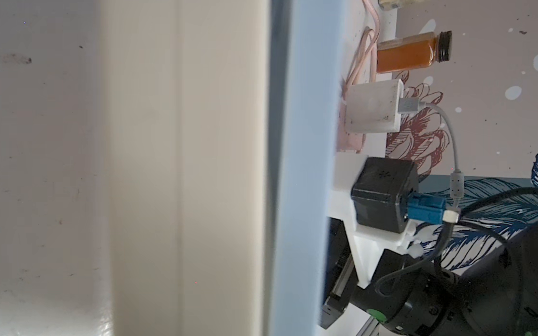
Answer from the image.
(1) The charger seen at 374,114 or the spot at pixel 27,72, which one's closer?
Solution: The spot at pixel 27,72 is closer to the camera.
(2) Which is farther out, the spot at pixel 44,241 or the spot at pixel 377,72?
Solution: The spot at pixel 377,72, I'd say.
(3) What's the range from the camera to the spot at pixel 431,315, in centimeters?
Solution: 25.4 cm, roughly.
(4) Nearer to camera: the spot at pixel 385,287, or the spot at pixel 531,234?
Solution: Should be the spot at pixel 531,234.
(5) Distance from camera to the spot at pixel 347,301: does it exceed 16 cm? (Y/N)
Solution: Y
